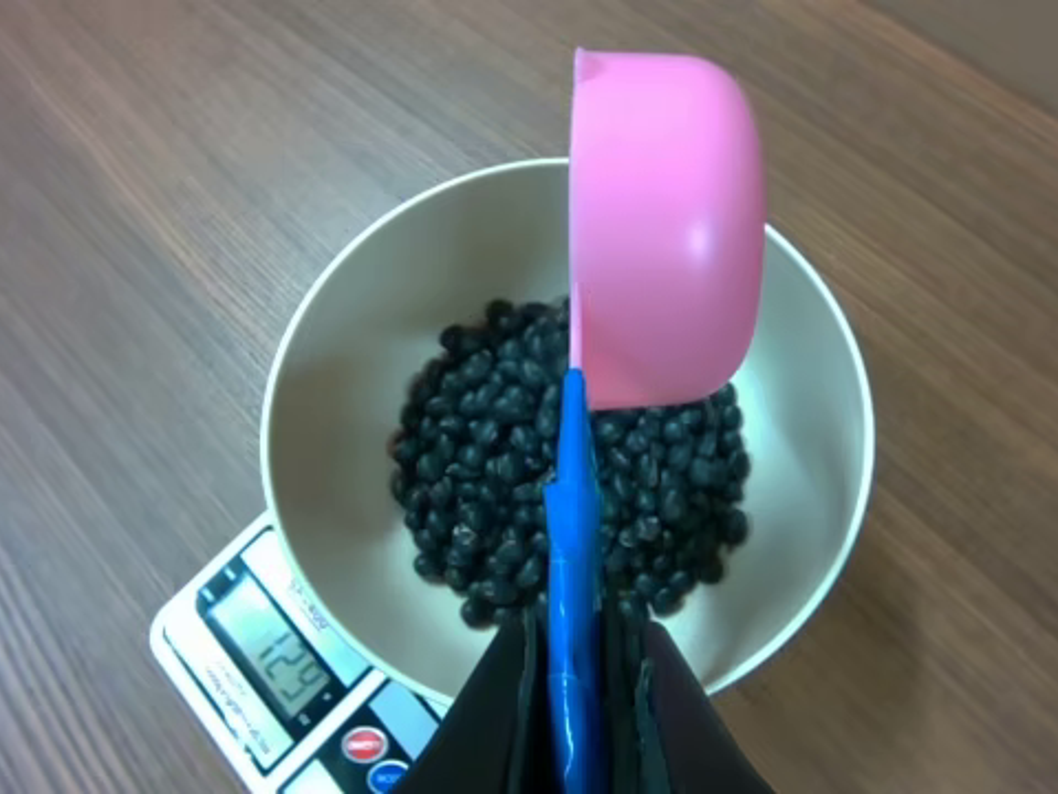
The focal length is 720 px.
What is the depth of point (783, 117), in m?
0.375
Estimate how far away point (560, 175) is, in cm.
23.3
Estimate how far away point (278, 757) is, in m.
0.240
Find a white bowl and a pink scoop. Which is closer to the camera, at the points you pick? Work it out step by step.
White bowl: at (466, 250), depth: about 24.6 cm
Pink scoop: at (666, 153), depth: about 12.0 cm
Compare the depths: 12.0 < 24.6
Closer to the camera: pink scoop
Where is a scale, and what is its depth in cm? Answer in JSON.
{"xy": [318, 726], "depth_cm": 24.2}
